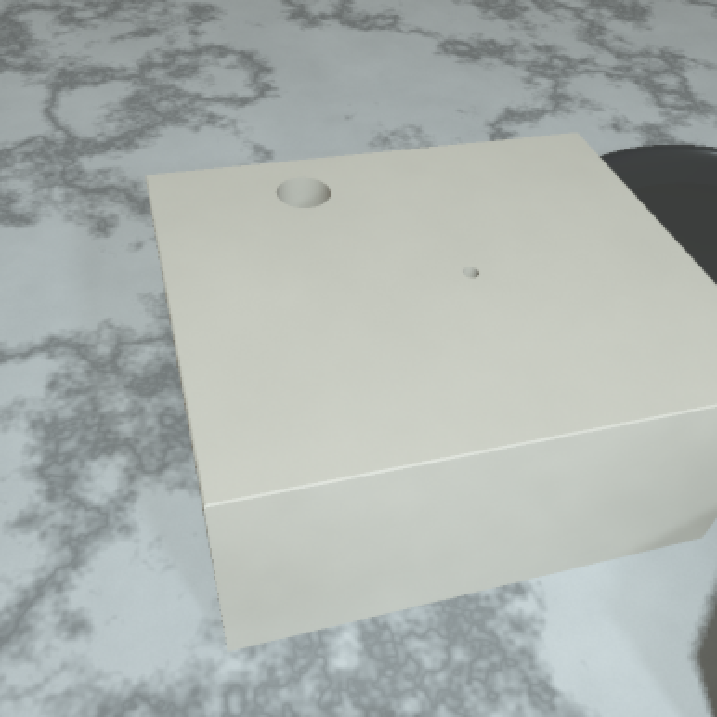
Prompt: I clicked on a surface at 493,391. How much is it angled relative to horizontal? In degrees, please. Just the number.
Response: 0

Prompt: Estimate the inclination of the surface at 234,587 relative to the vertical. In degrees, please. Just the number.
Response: 0

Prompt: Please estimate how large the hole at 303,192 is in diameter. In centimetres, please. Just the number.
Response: 2

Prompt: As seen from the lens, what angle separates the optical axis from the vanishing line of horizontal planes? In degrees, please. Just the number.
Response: 45

